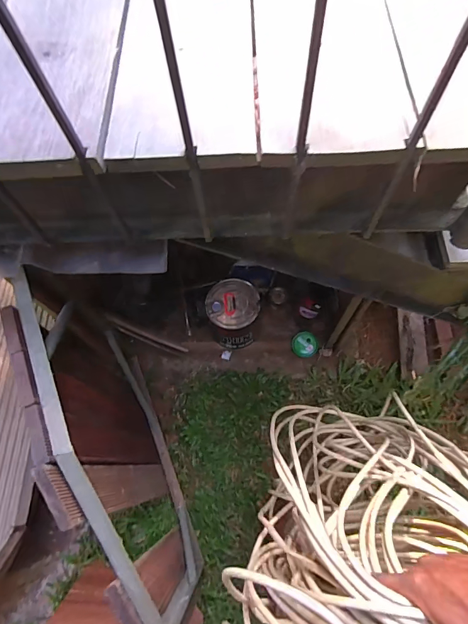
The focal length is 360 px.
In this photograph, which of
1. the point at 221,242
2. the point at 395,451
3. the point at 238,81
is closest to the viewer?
the point at 238,81

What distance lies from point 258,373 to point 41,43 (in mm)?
1084

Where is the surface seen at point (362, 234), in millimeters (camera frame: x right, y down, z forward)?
(195, -118, 553)

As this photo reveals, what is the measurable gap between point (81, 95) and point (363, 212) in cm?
39.9

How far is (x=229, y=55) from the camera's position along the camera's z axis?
0.457 metres

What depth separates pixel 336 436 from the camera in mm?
855

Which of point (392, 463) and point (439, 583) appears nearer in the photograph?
point (439, 583)

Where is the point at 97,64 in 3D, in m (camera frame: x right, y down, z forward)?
(-0.172, -0.310, 0.455)

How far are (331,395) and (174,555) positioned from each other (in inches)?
26.93

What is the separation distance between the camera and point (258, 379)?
1.317 metres

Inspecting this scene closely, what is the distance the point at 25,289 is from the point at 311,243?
51.8cm

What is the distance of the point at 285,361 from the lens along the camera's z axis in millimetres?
1350

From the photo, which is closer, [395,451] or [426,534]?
[426,534]

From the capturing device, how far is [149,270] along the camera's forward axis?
0.604m

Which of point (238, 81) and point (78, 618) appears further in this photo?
point (78, 618)

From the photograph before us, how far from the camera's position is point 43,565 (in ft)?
3.722

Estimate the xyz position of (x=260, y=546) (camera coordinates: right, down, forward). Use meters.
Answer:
(0.047, 0.412, 0.637)

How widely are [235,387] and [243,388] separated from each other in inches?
1.18

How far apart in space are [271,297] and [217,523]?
2.550 feet

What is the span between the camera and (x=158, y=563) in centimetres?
77.9

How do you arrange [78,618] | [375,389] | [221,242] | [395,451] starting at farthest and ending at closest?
1. [375,389]
2. [78,618]
3. [395,451]
4. [221,242]

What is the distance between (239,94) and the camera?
1.424ft

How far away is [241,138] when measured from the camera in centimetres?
40.8
